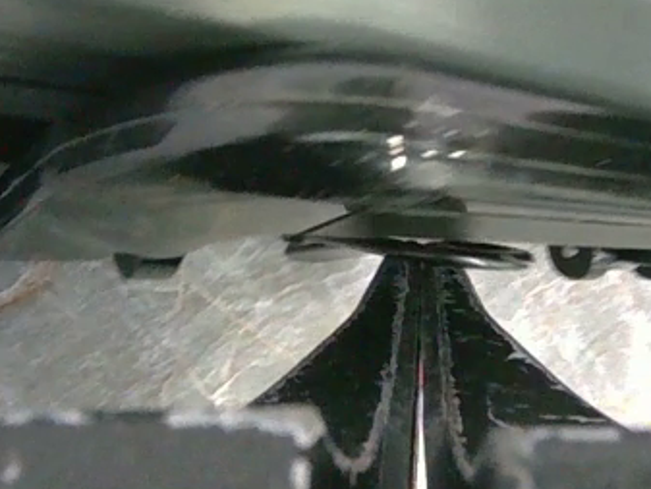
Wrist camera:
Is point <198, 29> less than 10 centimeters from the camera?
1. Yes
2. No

1

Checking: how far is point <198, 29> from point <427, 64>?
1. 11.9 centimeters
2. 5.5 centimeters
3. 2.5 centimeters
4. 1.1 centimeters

3

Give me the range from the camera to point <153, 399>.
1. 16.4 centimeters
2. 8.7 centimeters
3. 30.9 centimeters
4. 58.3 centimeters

1

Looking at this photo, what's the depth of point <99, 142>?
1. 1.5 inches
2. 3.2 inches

2

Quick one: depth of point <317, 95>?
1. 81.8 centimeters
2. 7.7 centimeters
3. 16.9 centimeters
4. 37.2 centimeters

2

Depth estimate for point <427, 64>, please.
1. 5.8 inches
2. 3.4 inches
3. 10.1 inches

2

